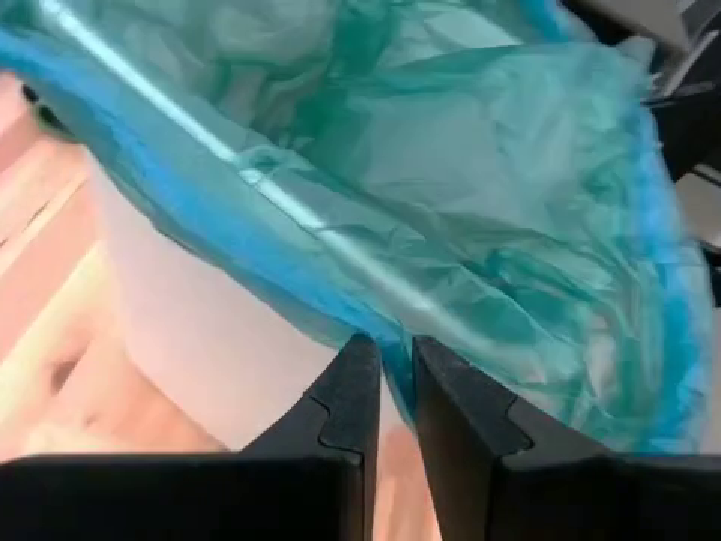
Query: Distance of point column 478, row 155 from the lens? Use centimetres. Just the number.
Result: 22.0
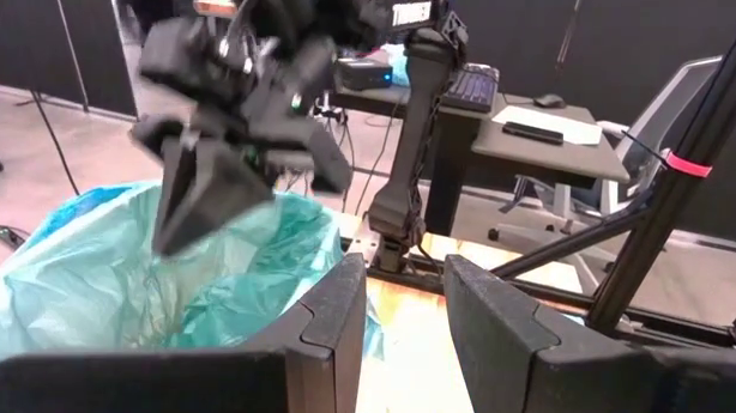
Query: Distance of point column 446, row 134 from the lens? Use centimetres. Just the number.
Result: 92.3
